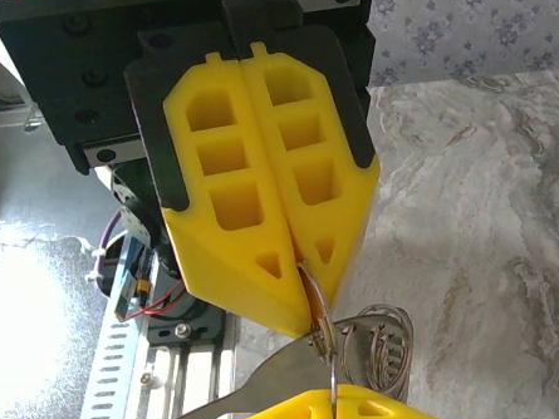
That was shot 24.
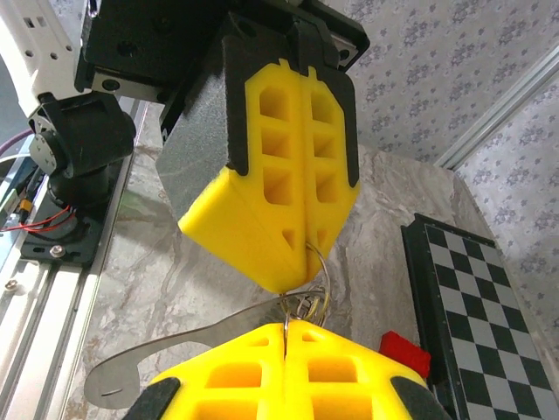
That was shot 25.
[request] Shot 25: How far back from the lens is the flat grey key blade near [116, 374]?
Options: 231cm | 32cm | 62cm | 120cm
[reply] 32cm
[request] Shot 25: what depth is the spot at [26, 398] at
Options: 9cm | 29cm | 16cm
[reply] 29cm
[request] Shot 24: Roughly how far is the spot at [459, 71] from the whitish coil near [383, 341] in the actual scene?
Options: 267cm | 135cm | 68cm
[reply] 68cm
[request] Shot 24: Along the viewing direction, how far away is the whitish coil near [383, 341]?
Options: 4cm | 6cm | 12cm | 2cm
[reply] 12cm
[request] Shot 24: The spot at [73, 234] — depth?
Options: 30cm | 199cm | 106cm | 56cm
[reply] 56cm
